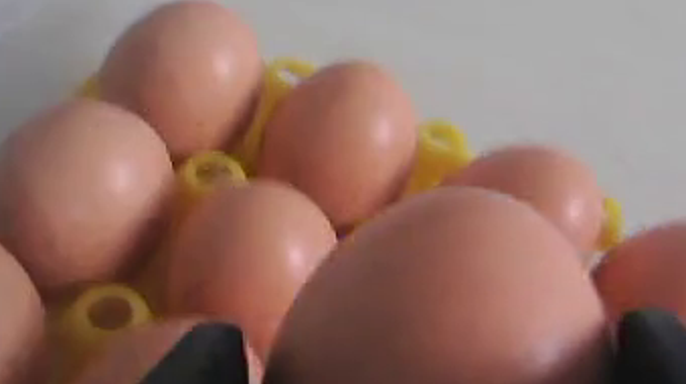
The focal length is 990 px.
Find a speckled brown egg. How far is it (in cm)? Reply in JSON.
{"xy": [79, 182], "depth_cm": 22.0}
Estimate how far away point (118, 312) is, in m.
0.223
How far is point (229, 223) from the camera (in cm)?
22.0
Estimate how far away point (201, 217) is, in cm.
22.3
